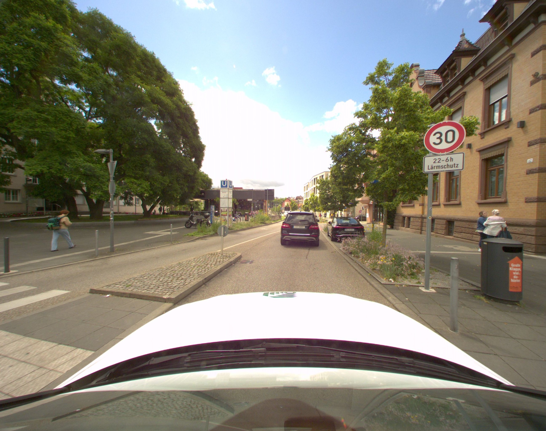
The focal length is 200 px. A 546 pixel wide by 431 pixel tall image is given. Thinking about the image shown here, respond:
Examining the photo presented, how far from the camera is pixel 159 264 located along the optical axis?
623 cm

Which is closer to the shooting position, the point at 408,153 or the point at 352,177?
the point at 408,153

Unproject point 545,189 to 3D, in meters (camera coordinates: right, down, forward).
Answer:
(9.99, -0.92, 7.58)

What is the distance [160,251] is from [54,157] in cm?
955

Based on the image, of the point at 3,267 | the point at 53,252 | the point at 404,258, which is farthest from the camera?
the point at 53,252

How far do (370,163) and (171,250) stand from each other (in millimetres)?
8317

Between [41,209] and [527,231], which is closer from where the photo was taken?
[527,231]

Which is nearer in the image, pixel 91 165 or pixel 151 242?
pixel 151 242

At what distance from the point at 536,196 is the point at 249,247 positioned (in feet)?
37.1

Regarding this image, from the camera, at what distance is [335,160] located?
23.5 feet

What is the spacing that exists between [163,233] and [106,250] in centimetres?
508

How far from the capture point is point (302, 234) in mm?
9241

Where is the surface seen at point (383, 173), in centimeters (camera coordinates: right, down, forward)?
(277, -105, 532)

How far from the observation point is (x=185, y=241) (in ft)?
36.0

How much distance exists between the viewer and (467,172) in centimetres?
1112

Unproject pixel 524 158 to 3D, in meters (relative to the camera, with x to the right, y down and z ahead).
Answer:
(9.77, -2.16, 8.07)

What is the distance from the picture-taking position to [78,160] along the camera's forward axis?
1201cm

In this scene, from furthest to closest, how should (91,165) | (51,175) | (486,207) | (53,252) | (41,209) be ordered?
(41,209)
(51,175)
(91,165)
(486,207)
(53,252)

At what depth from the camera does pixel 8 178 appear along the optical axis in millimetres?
14822

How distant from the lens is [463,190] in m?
11.4

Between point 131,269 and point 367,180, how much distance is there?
737cm

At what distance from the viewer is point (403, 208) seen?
747 inches

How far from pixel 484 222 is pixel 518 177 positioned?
8.60 ft
